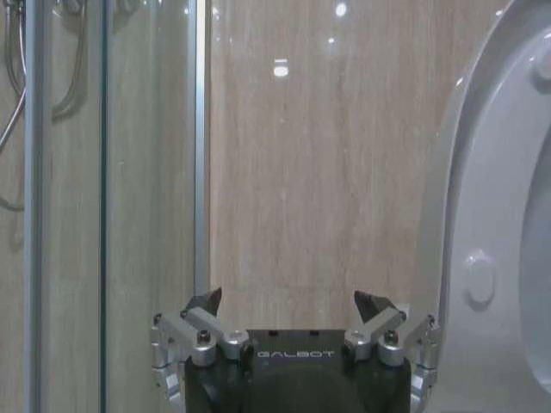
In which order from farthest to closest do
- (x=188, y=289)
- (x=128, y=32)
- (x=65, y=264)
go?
(x=188, y=289) → (x=128, y=32) → (x=65, y=264)

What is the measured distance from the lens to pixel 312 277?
0.705m

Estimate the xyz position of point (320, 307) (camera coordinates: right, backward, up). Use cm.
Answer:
(10.1, -70.2, -17.3)

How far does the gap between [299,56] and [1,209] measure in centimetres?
80.3

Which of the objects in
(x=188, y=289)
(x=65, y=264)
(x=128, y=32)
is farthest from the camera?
(x=188, y=289)

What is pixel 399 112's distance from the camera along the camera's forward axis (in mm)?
718

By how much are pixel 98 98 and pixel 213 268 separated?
0.438m

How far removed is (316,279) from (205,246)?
284 mm

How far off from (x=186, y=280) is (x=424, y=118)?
667 millimetres

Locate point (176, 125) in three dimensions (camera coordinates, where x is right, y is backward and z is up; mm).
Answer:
(-217, -585, 142)

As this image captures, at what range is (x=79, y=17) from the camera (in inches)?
12.39

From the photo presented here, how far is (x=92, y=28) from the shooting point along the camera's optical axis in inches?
12.72

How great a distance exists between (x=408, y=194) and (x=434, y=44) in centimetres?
30.4

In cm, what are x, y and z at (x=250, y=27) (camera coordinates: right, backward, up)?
(-7.9, -72.9, 37.0)

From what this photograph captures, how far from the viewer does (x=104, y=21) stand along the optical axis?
33.8 centimetres

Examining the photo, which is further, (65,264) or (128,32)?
(128,32)

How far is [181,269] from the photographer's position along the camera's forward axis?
0.647 meters

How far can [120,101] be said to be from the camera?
363 mm

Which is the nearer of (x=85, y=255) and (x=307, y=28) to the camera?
(x=85, y=255)

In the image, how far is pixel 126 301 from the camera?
39.5 cm

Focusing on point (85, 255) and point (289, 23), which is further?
point (289, 23)

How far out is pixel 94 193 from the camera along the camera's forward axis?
12.29 inches

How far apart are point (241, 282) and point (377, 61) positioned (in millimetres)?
551
